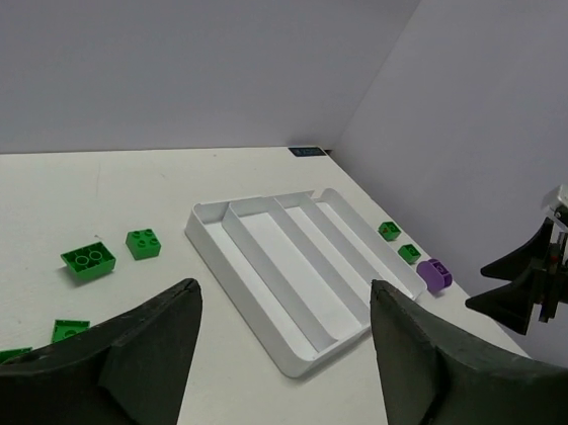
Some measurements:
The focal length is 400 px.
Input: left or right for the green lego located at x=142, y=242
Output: Left.
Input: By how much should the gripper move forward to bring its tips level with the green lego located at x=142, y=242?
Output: ~23.2cm.
